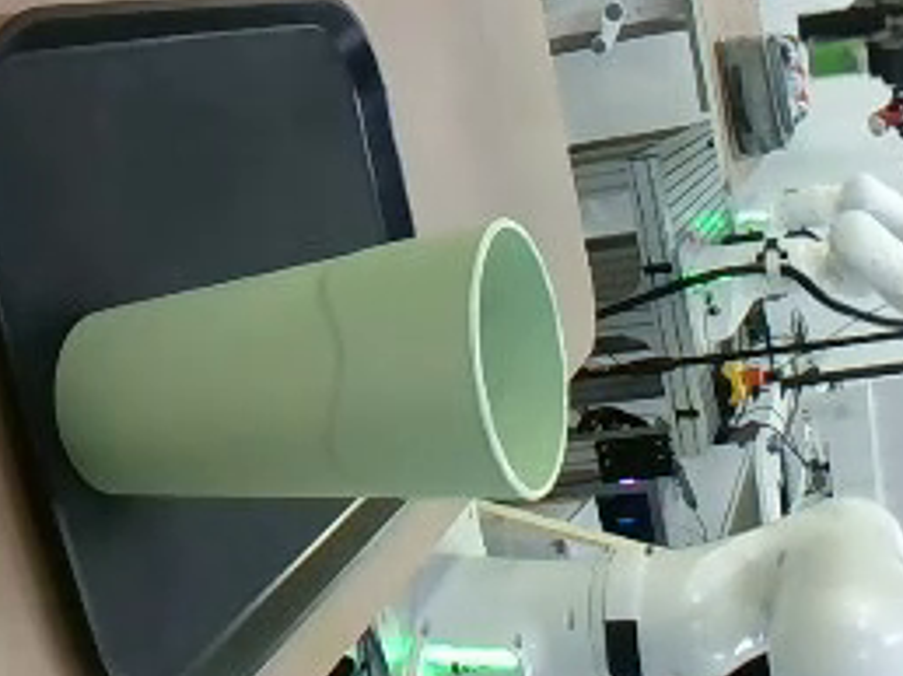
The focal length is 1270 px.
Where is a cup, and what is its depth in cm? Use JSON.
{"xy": [379, 373], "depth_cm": 35.3}
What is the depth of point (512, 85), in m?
0.97
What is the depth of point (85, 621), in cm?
38.4
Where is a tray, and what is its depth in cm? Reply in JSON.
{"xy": [155, 145], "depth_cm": 47.8}
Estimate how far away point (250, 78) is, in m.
0.56
